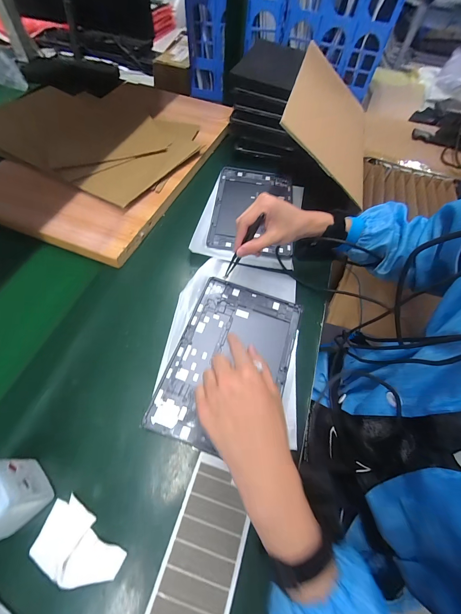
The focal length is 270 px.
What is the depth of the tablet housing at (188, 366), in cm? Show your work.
Opposite edges: (262, 292), (195, 448)
Actual span ≈ 25.5 cm
Apparent span = √((262 − 195)² + (448 − 292)²) = 170 px
Distance from the camera = focal length × actual span ÷ apparent span = 270 × 25.5 ÷ 170 = 40.5 cm
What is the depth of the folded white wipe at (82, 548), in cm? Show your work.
Opposite edges: (47, 516), (112, 581)
Actual span ≈ 9.4 cm
Apparent span = √((112 − 47)² + (581 − 516)²) = 92 px
Distance from the camera = focal length × actual span ÷ apparent span = 270 × 9.4 ÷ 92 = 27.6 cm
